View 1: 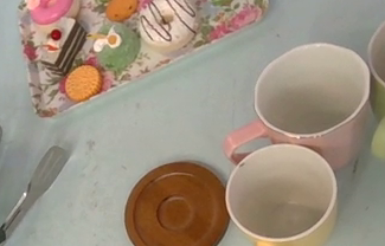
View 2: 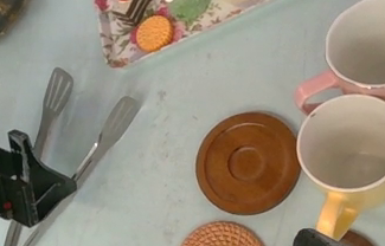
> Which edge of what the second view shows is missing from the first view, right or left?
Left.
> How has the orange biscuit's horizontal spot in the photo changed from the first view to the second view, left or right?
Right.
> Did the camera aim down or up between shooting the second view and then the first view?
Up.
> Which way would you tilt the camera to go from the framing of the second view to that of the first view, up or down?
Up.
